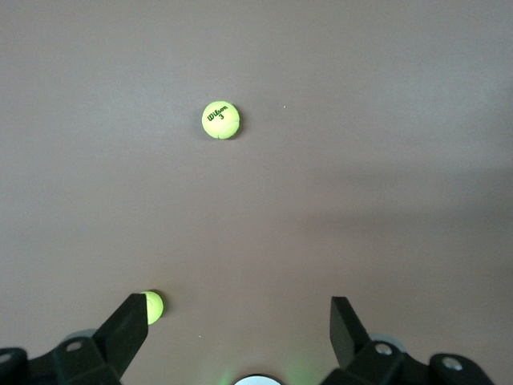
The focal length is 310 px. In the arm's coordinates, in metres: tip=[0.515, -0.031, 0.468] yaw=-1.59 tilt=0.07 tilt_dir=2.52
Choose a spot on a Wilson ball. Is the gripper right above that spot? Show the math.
Wilson ball: at (220, 119)
Spot straight below the gripper: (263, 192)
Offset right in the picture ≈ -0.072 m
Offset up in the picture ≈ 0.140 m
Picture right, in the arm's axes = (cos(yaw), sin(yaw)) = (cos(-1.59), sin(-1.59)) = (-0.019, -1.000)
Picture up, in the arm's axes = (-sin(yaw), cos(yaw)) = (1.000, -0.019)
Move = offset right × picture right + offset up × picture up = -0.072 × (-0.019, -1.000) + 0.140 × (1.000, -0.019) = (0.141, 0.069) m
Target = tip + move = (0.515, -0.031) + (0.141, 0.069) = (0.656, 0.038) m
Distance to move = √(0.141² + 0.069²) = 0.157 m
Lined up (within 0.02 m)? 0.157 ≥ 0.02, so no
